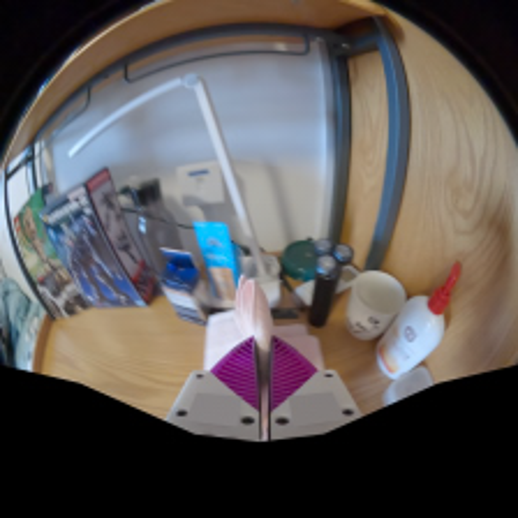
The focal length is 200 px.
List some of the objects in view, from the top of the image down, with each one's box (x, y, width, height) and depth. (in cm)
- white desk lamp: [67, 74, 213, 234], 40.5 cm
- book: [86, 169, 69, 134], 24.7 cm
- black cylindrical bottle: [314, 238, 19, 19], 26.4 cm
- green round container: [280, 240, 37, 42], 44.1 cm
- black cylindrical bottle: [333, 245, 21, 23], 24.8 cm
- black cylindrical bottle: [308, 254, 32, 72], 25.0 cm
- white glue bottle: [377, 261, 83, 118], 18.2 cm
- white mug: [347, 271, 60, 69], 30.5 cm

